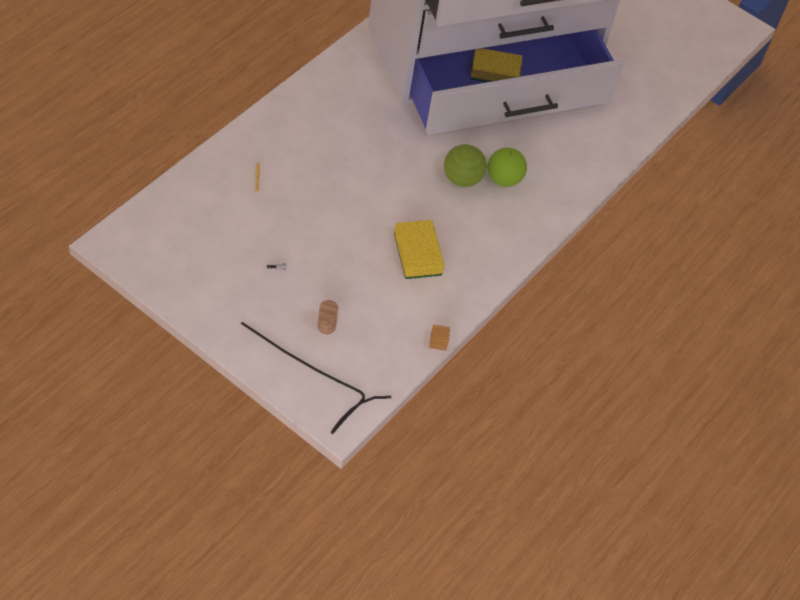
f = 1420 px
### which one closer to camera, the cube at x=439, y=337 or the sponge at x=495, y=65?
That's the cube.

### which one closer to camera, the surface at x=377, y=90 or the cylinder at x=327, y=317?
That's the cylinder at x=327, y=317.

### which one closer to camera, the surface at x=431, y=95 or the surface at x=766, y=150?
That's the surface at x=431, y=95.

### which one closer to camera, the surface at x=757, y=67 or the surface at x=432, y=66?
That's the surface at x=432, y=66.

